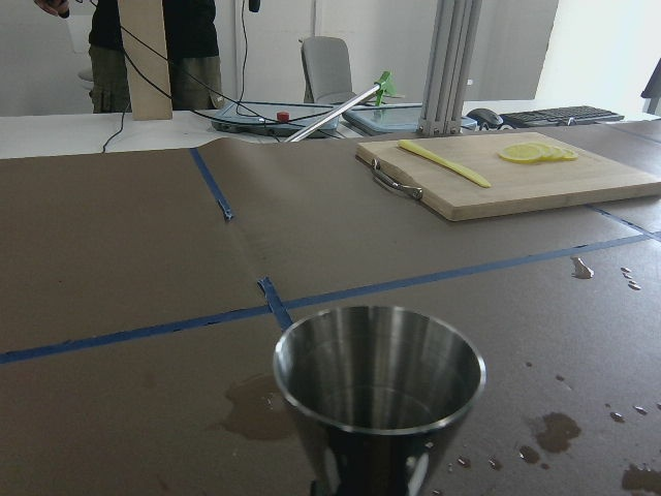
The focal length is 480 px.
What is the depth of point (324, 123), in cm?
107.5
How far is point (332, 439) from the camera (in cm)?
15.1
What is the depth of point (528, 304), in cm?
36.8
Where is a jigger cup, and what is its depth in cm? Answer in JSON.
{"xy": [379, 382], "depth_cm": 19.8}
